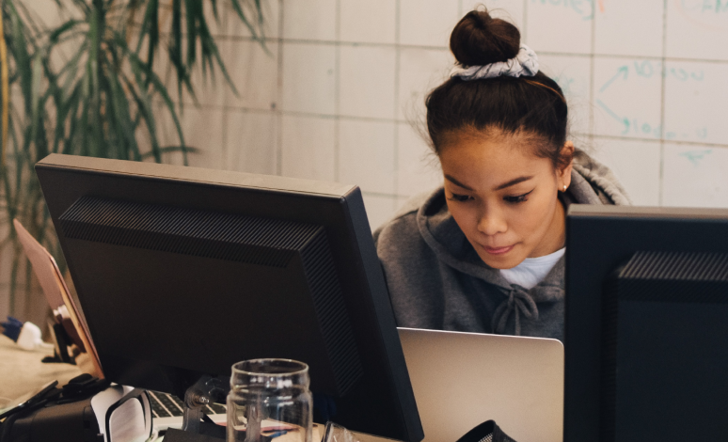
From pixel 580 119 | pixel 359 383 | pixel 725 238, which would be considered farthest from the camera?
pixel 580 119

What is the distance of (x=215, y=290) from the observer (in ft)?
4.73

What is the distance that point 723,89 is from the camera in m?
2.74

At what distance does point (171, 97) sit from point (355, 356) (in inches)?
92.4

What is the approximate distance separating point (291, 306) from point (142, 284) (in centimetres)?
24

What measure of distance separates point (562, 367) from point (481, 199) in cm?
60

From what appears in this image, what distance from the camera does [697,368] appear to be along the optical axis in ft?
3.82

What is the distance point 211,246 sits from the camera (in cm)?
142

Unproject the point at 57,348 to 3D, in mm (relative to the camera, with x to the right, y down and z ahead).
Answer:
(-540, 226, 2204)

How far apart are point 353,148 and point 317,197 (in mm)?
1994

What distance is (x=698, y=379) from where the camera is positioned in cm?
117

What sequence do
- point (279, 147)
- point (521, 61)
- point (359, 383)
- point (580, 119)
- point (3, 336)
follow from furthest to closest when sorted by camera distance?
1. point (279, 147)
2. point (580, 119)
3. point (3, 336)
4. point (521, 61)
5. point (359, 383)

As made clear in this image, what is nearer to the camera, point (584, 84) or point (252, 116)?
point (584, 84)

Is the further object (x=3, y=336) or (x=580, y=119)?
(x=580, y=119)

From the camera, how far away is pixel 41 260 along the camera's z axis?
1751 millimetres

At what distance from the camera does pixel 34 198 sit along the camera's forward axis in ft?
11.0

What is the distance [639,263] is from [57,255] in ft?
8.92

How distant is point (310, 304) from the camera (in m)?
1.35

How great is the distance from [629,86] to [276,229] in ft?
5.51

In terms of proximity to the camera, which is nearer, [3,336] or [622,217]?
[622,217]

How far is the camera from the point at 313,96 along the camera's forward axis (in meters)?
3.35

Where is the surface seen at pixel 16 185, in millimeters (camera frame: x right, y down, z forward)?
(-927, -91, 3374)

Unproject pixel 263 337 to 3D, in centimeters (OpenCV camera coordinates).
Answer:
(-11, 13, 142)
